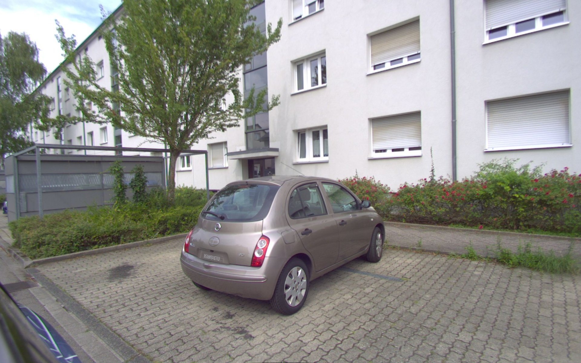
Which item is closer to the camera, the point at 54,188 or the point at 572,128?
the point at 572,128

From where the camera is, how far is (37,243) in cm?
598

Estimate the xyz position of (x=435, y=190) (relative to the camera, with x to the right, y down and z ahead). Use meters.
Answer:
(3.80, 0.25, 7.68)

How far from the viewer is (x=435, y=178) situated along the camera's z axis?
25.3ft

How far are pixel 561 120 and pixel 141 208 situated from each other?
1083cm

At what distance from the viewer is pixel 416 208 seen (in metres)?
7.84

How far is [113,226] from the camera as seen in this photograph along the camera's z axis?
6934 mm

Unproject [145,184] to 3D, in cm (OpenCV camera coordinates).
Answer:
(-390, 11, 834)

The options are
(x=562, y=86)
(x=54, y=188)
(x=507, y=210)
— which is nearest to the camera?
(x=507, y=210)

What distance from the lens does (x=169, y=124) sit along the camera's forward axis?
27.3 ft

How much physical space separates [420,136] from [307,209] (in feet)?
23.2

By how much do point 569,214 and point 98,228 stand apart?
33.3 ft

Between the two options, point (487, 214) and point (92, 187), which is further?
point (92, 187)

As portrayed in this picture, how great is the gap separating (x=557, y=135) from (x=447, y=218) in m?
3.34

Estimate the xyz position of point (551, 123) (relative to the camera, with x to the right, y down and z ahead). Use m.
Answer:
(6.59, -1.37, 7.50)

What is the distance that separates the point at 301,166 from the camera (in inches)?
484

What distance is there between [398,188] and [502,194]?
3329 mm

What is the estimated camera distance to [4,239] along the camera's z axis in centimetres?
812

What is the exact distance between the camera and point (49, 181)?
929cm

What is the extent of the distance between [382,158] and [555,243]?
5093 millimetres

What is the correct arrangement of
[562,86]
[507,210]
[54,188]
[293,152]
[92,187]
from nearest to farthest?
[507,210], [562,86], [54,188], [92,187], [293,152]

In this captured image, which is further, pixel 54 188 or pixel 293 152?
pixel 293 152

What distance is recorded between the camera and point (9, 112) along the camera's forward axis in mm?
27607
